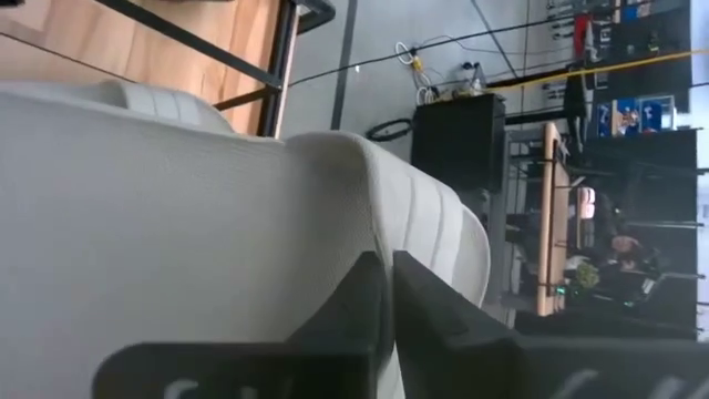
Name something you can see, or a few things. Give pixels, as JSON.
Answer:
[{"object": "ribbed band", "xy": [431, 222]}]

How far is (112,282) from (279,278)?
0.175 feet

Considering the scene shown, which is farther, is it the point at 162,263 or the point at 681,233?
the point at 681,233

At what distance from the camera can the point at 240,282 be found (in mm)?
127

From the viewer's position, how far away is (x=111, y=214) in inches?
4.65

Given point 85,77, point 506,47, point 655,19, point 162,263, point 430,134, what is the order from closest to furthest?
point 162,263 < point 85,77 < point 430,134 < point 655,19 < point 506,47

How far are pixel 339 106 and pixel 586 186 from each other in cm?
220.1

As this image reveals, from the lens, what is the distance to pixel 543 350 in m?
0.036

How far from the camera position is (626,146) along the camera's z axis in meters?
2.815

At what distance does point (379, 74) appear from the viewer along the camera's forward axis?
7.308 ft

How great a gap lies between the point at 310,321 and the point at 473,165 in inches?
92.15

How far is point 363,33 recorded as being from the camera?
2.116 metres

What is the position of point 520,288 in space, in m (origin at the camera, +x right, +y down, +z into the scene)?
(1.330, 0.679, 2.816)

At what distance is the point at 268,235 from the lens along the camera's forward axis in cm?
13.0

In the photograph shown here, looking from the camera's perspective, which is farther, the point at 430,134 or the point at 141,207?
the point at 430,134

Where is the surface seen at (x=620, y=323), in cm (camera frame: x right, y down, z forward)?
(205.5, 91.8, 270.9)

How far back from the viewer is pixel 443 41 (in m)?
2.848

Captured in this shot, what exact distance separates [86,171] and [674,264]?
3.493 m
